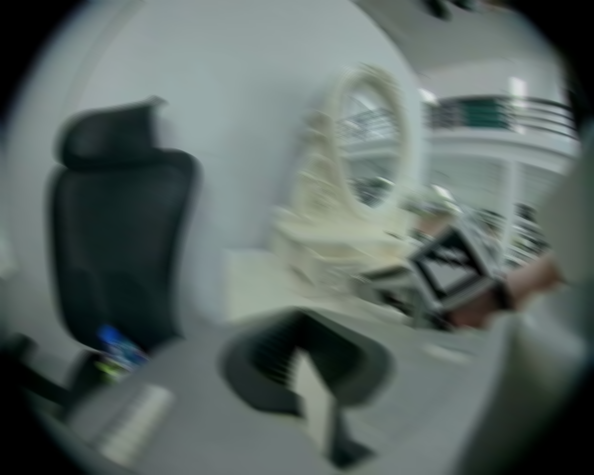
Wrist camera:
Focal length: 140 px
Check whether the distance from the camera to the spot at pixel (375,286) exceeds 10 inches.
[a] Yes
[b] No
b
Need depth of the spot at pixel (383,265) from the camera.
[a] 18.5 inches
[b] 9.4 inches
a
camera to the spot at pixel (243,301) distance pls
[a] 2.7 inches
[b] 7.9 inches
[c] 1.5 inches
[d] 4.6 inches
b
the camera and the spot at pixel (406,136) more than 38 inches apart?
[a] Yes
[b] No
b
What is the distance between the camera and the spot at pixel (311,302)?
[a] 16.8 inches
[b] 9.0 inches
b
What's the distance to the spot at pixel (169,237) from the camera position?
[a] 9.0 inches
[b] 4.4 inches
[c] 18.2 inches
a
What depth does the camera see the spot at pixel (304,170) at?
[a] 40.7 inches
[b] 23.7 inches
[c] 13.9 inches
c
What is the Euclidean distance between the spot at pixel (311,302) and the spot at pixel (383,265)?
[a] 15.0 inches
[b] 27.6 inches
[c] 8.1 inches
a
